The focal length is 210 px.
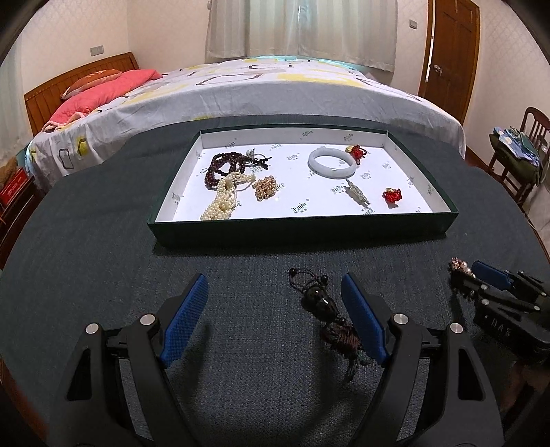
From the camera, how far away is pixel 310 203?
23.2cm

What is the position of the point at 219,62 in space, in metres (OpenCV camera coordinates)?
(-0.493, -1.414, 1.437)

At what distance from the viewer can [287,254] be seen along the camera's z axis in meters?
0.19

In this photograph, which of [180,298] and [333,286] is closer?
[180,298]

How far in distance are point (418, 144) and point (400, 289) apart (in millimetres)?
419

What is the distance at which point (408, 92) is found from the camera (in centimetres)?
152.0

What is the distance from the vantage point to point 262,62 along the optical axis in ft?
3.71

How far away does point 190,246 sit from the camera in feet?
0.62

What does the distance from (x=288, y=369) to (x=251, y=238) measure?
111 mm

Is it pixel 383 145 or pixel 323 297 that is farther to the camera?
pixel 383 145

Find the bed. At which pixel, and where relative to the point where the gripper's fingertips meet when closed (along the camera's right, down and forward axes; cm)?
[275, 86], offset (0.0, -38.2, 33.2)

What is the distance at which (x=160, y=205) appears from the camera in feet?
0.63

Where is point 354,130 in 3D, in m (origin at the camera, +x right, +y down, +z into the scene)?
(0.135, -0.156, 0.319)

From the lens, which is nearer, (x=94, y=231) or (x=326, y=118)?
(x=94, y=231)

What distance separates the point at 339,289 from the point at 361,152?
22.3 centimetres

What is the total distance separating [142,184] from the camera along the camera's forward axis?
26.8 centimetres

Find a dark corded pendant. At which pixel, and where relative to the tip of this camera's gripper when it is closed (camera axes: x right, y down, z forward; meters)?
(327, 316), offset (0.038, 0.035, 0.012)

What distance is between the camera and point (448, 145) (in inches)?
17.69

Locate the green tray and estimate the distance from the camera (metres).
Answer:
(303, 227), 0.174 metres

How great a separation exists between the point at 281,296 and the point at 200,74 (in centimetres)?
110.2
